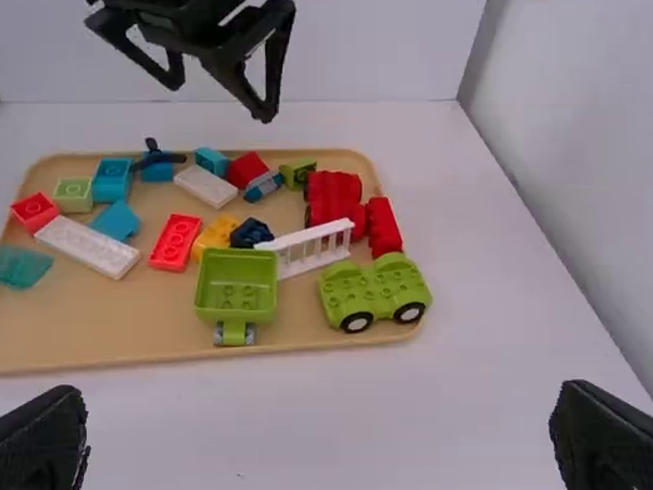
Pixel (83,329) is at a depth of 403 mm.
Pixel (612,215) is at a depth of 486 mm.
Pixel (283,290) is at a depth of 453 mm.
